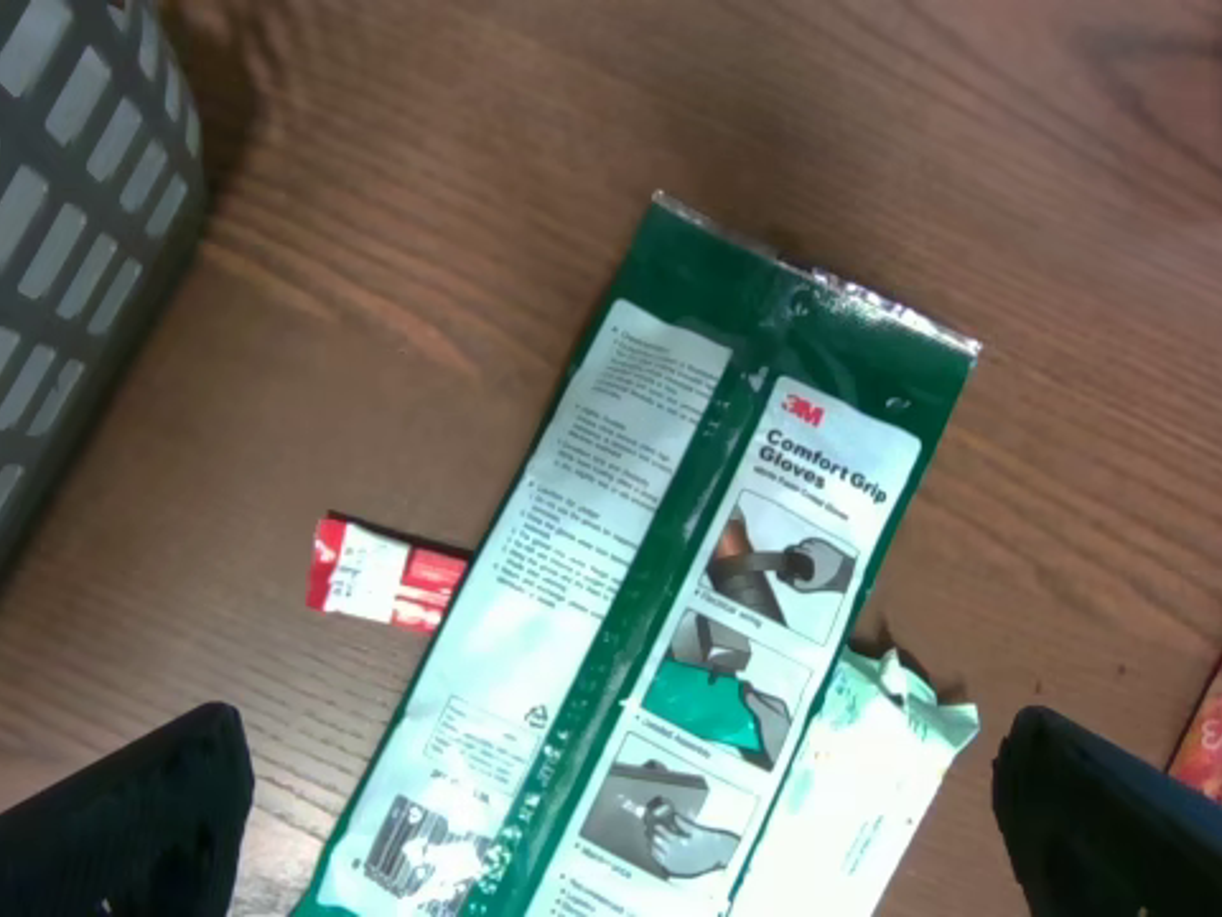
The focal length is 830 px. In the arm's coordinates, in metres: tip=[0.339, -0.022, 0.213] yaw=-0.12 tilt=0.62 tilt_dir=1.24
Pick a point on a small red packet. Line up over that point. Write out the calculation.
Small red packet: pixel (388, 574)
Spot straight below the gripper: (529, 641)
Offset right in the image ≈ -0.052 m
Offset up in the image ≈ 0.023 m
Image right, in the arm's axes = (cos(yaw), sin(yaw)) = (cos(-0.12), sin(-0.12)) = (0.993, -0.120)
Image up, in the arm's axes = (-sin(yaw), cos(yaw)) = (0.120, 0.993)
Move = offset right × image right + offset up × image up = -0.052 × (0.993, -0.120) + 0.023 × (0.120, 0.993) = (-0.049, 0.029) m
Goal = tip + move = (0.339, -0.022) + (-0.049, 0.029) = (0.290, 0.007) m
Length of the move = √((-0.049)² + 0.029²) = 0.057 m
Already lined up (within 0.02 m)? 0.057 ≥ 0.02, so no
